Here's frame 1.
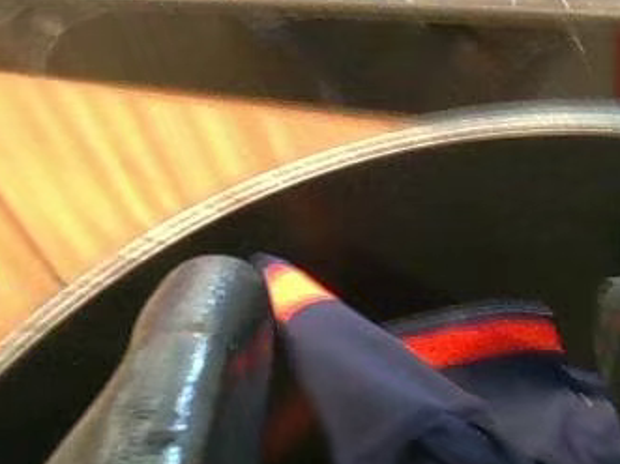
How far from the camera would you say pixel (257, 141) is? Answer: 0.74 metres.
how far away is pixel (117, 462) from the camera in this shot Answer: 0.06 metres.
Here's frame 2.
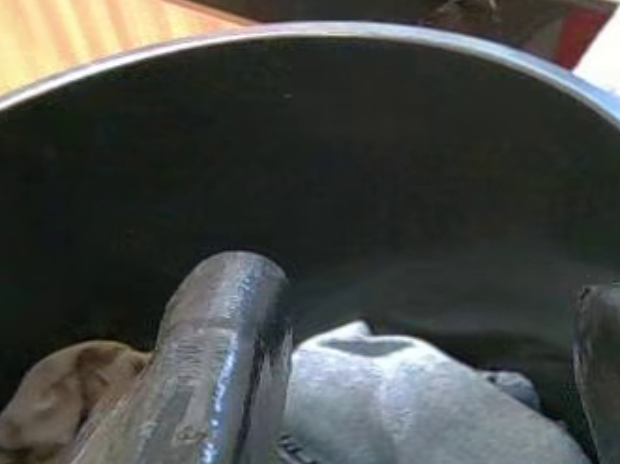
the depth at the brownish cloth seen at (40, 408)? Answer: 0.33 metres.
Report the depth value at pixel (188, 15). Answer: 0.75 metres.
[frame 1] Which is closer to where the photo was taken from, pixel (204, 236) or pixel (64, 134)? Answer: Pixel (204, 236).
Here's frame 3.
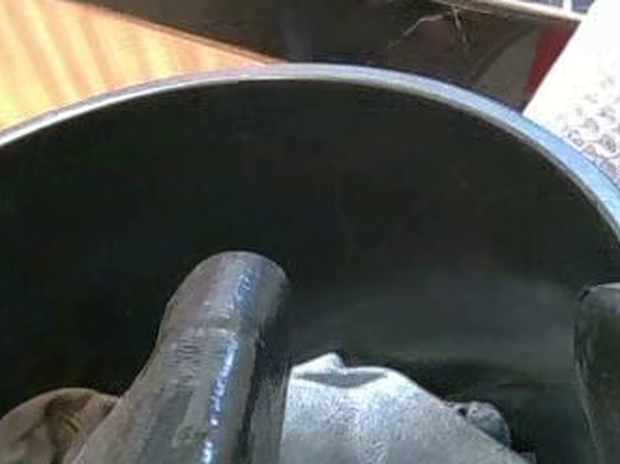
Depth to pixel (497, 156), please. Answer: 0.24 metres.
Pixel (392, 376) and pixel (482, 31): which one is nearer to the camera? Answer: Pixel (392, 376).
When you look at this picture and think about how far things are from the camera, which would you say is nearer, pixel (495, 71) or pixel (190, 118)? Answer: Pixel (190, 118).
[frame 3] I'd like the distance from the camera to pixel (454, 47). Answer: 0.48 metres.
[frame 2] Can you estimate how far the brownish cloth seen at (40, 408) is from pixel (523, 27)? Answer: 0.34 metres.
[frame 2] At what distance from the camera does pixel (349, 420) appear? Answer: 0.34 metres.
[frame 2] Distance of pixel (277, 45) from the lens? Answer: 0.32 metres.
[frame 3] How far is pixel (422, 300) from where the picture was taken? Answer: 0.34 metres.
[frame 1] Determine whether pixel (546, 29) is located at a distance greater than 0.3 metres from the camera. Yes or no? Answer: Yes.
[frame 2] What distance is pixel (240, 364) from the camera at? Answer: 0.07 metres.
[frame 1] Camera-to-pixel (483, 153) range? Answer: 0.23 metres.
